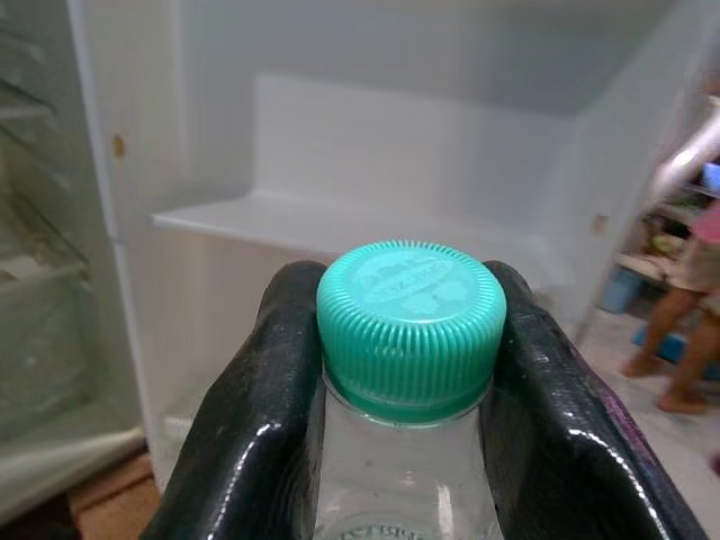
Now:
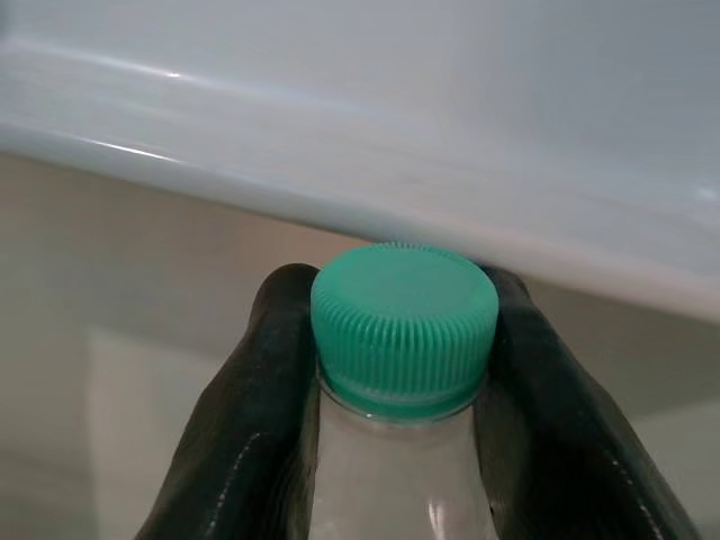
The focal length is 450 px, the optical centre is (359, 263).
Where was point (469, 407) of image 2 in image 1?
on the gripper
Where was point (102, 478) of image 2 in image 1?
hidden
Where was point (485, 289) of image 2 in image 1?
moved
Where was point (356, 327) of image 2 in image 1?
moved
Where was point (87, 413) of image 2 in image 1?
hidden
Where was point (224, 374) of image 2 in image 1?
on the gripper
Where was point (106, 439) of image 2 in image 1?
hidden
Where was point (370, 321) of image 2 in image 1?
moved
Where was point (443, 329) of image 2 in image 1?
moved
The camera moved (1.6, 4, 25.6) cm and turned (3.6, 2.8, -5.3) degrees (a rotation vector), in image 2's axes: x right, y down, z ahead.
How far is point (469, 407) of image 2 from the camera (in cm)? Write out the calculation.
Match in image 1: it moves with the camera, so can't triangulate
Depth by eye ≈ 7.2 cm
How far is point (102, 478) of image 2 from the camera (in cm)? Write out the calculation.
Match in image 1: hidden, so can't triangulate
Depth by eye ≈ 23.8 cm
